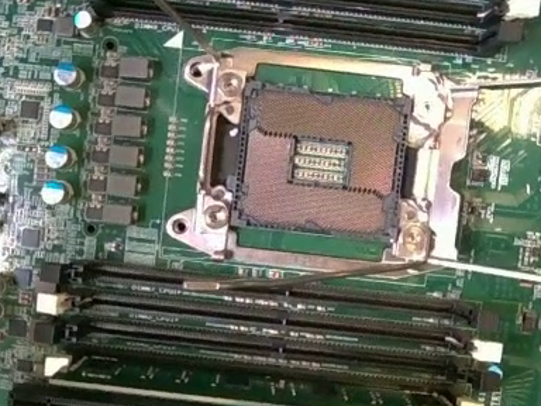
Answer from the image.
[request] Set the gripper width for the empty processor socket: how wide is it?
[reply] The empty processor socket has a width of 5.6 centimetres.
[request] How far back from the lens is the ram?
[reply] The estimated depth of the ram from the camera is 19.8 centimetres.
